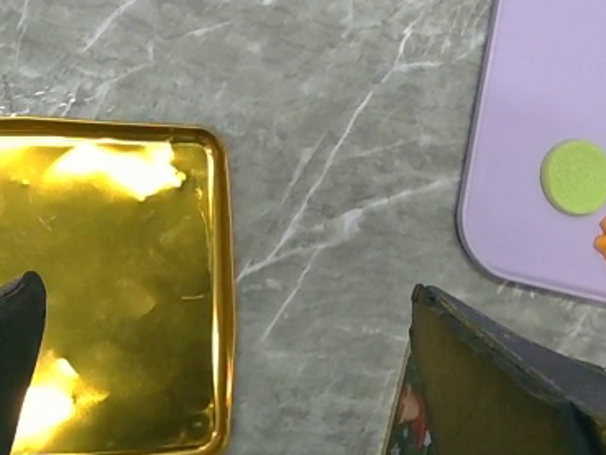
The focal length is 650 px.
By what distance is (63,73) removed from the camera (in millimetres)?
325

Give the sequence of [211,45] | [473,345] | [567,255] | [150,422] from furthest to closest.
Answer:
1. [567,255]
2. [211,45]
3. [150,422]
4. [473,345]

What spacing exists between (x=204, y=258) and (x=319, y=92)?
11.4 cm

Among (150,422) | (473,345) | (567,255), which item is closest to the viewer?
(473,345)

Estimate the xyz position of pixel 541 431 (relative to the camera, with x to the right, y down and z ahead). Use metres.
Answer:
(0.031, 0.026, 0.086)

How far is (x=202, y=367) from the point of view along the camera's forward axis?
0.334 metres

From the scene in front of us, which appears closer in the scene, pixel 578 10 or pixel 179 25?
pixel 179 25

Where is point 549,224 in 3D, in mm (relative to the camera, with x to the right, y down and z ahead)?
(146, -2, 394)

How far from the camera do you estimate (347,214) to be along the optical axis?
1.192 ft

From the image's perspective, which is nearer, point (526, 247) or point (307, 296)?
point (307, 296)

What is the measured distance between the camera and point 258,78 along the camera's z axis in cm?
35.4

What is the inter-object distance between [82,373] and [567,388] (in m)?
0.278

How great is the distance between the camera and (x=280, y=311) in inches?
13.79

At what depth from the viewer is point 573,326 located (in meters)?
0.399

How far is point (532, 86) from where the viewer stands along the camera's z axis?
39.8 cm

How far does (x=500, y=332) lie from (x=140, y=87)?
269 millimetres

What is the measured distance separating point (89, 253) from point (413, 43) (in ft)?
0.719

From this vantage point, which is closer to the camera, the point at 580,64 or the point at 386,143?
the point at 386,143

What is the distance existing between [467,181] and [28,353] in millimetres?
289

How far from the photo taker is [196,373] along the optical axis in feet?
1.091

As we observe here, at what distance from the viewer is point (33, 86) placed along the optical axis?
32.1cm

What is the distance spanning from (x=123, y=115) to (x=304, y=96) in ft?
0.329

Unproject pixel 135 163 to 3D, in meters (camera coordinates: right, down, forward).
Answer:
(-0.087, -0.033, 0.329)
